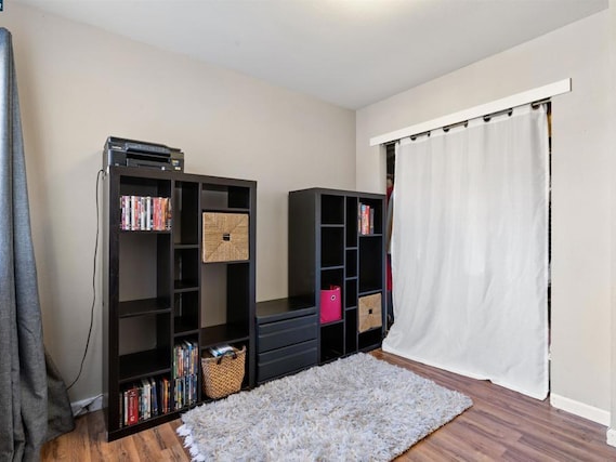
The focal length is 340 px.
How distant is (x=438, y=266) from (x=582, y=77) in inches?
63.8

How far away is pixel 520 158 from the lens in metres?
2.44

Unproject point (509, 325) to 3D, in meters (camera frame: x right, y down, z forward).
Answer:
(1.48, 0.69, 2.48)

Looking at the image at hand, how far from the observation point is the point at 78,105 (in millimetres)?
2136

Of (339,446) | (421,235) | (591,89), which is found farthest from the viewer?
(421,235)

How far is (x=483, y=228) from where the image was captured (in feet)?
8.70

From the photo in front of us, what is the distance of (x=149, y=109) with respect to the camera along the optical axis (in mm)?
2393

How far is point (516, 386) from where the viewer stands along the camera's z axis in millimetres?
2430

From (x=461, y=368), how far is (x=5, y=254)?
10.2ft

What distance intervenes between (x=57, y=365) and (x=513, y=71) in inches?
145

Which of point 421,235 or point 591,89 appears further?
point 421,235

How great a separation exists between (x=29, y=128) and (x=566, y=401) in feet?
12.3

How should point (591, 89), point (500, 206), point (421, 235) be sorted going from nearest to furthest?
point (591, 89) → point (500, 206) → point (421, 235)

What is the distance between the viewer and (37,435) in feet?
5.59

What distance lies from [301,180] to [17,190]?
212 cm

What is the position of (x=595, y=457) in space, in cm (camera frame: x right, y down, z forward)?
(147, 116, 173)

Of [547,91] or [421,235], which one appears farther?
[421,235]

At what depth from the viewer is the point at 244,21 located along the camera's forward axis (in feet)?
6.96

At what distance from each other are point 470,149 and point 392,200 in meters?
0.90

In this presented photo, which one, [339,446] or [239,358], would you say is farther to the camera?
[239,358]

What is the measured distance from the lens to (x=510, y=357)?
2470mm

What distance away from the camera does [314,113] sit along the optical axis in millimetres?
3372

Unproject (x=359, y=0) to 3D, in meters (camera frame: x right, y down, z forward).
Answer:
(0.30, -1.32, 1.92)
